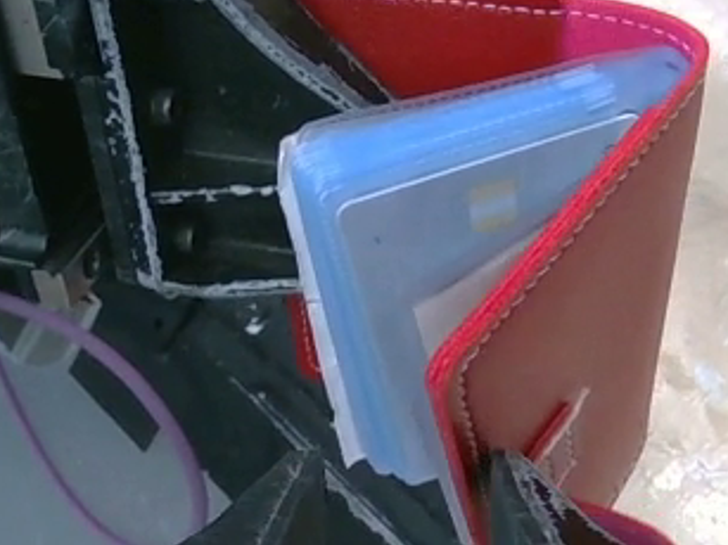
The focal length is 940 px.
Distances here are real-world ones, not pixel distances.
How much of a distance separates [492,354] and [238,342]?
1.057ft

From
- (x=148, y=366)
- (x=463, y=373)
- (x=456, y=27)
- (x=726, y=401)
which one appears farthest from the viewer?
(x=148, y=366)

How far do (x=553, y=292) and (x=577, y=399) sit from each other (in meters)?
0.033

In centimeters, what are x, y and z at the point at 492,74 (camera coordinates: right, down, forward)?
(2.4, -3.6, 17.5)

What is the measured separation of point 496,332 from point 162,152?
8.2 cm

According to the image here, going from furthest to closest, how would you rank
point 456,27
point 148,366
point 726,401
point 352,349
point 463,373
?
point 148,366 → point 726,401 → point 456,27 → point 352,349 → point 463,373

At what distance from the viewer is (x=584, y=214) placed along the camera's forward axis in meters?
0.137

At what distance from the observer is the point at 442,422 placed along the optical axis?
0.419 feet

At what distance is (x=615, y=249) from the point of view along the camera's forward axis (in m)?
0.150

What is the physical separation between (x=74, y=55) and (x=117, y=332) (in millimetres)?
333

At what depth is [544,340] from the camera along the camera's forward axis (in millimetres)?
141

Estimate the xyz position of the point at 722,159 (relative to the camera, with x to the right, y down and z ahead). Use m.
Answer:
(0.130, -0.041, 0.337)

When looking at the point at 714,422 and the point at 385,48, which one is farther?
the point at 714,422

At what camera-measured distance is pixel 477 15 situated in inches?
6.70

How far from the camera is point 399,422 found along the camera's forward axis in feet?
0.495

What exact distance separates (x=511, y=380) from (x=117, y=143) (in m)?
0.086

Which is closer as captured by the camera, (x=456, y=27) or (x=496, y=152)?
(x=496, y=152)

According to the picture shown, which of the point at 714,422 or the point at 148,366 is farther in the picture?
the point at 148,366

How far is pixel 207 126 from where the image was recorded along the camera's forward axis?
18.0 centimetres

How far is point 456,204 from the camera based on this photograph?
145 millimetres

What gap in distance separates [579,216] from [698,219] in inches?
8.88

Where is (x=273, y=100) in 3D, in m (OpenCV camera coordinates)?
(-0.016, -0.031, 0.174)

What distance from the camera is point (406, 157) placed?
14.1 centimetres
